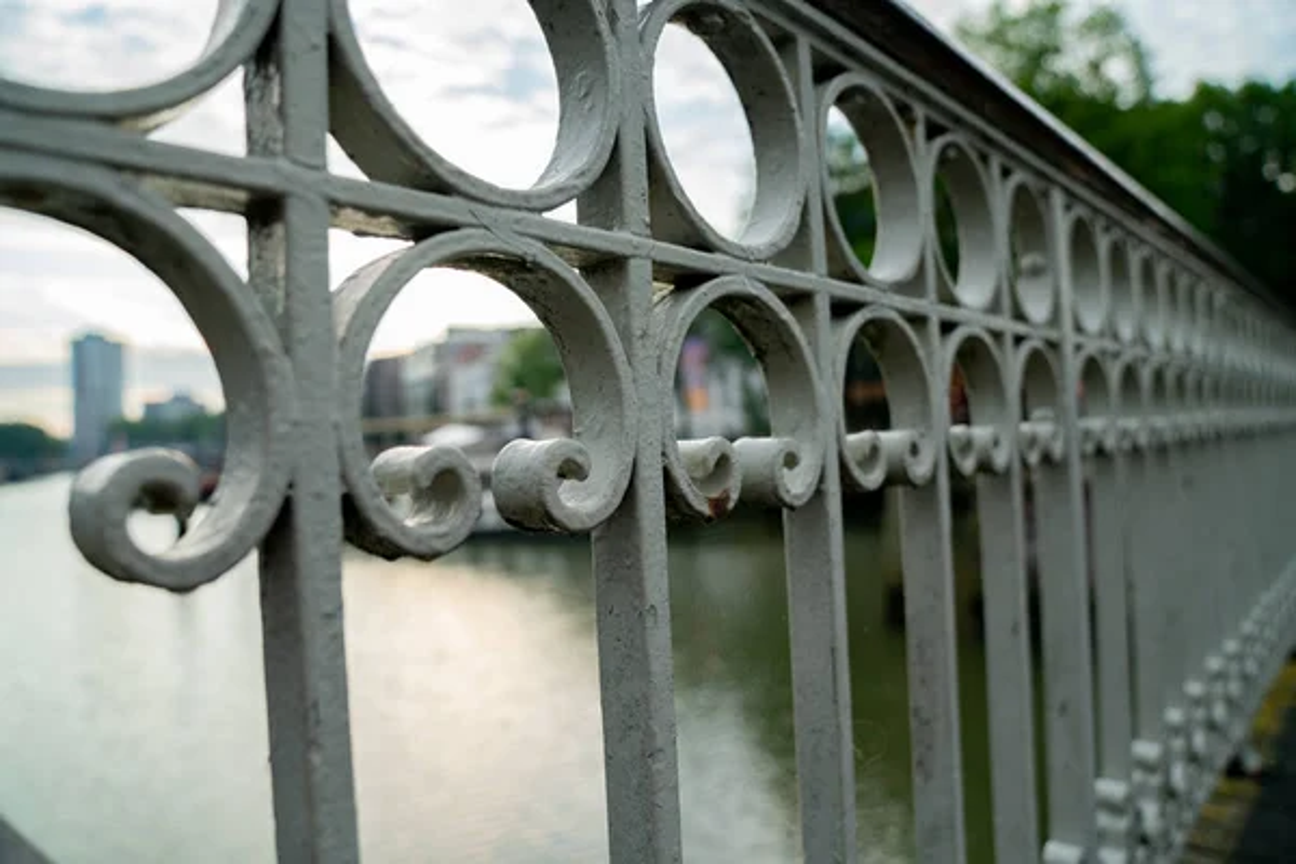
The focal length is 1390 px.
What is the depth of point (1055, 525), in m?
1.80
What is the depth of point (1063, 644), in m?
1.79
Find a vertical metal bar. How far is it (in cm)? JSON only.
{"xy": [1068, 605], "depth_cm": 179.0}
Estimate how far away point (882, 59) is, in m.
1.36
